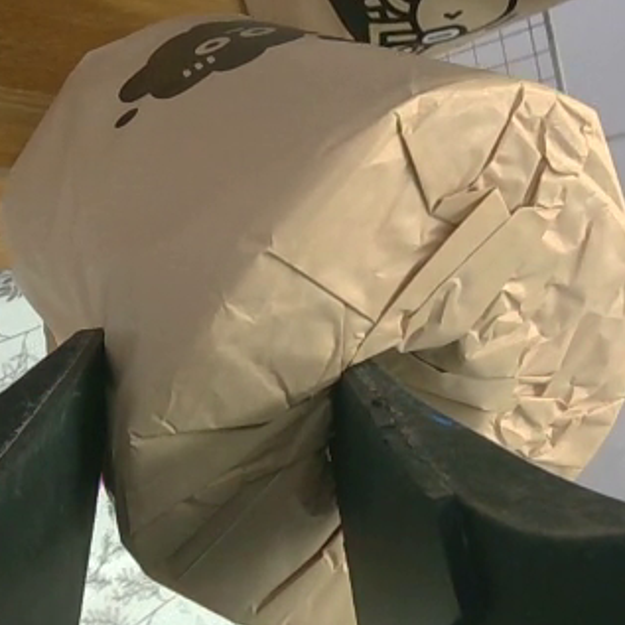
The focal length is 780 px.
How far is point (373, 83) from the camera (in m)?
0.123
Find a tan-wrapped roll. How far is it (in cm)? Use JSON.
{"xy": [275, 208], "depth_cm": 11.3}
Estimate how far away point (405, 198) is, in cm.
11.6
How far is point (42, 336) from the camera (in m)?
0.495
